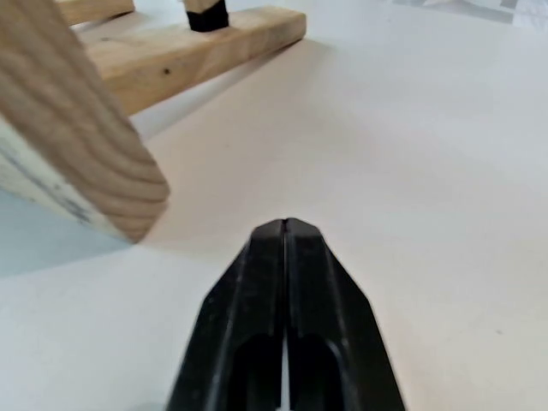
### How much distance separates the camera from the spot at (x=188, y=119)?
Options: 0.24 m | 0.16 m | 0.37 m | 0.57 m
0.16 m

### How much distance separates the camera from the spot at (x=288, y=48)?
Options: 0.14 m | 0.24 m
0.24 m

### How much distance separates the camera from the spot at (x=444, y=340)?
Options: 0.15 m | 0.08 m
0.08 m

